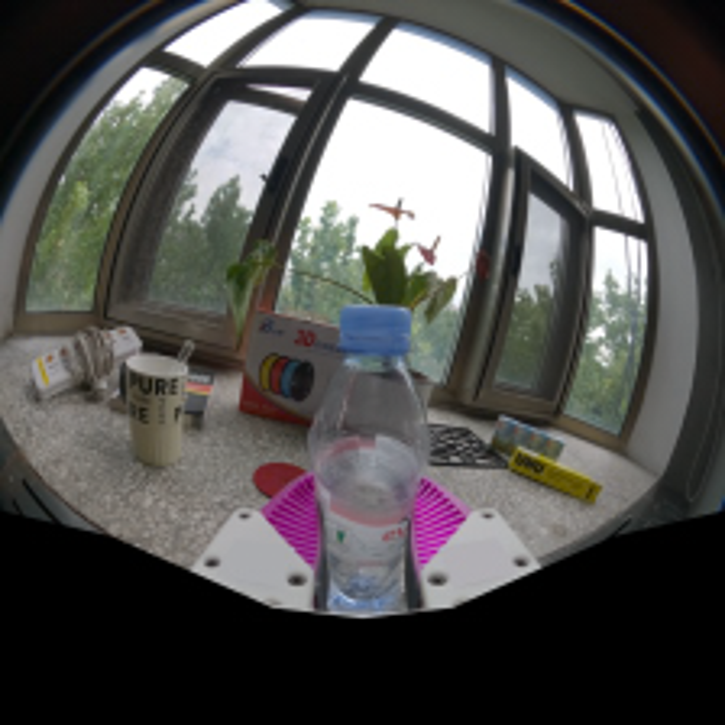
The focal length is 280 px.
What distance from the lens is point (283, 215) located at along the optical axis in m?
0.720

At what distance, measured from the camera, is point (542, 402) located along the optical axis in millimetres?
1010

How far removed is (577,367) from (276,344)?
1.326 meters

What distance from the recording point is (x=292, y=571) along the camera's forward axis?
64 millimetres

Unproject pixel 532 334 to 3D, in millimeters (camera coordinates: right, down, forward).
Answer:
(696, -110, 1011)

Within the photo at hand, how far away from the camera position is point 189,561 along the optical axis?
0.166 m

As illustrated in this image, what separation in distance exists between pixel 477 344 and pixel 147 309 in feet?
3.713

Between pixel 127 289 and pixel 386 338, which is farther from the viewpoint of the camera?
pixel 127 289

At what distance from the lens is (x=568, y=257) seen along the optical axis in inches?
38.64

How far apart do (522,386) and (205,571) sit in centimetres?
123.3

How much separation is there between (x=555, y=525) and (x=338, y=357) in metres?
0.525

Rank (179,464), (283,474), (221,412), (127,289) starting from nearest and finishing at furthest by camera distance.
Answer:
1. (179,464)
2. (283,474)
3. (221,412)
4. (127,289)

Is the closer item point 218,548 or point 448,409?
point 218,548

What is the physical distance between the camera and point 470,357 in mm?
959

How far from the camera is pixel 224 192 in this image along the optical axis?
2.274 feet

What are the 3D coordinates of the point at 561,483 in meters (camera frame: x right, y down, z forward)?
(0.440, 0.271, 0.463)

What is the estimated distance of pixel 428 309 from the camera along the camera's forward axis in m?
0.581

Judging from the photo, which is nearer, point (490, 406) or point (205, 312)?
point (205, 312)

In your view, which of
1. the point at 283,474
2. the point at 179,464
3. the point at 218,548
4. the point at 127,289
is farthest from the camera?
the point at 127,289

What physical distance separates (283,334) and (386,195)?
2.089 feet

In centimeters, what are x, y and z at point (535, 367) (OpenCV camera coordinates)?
(74.0, 2.4, 105.2)

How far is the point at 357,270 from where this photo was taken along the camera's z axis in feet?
2.857

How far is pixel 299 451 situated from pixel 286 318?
24.6cm
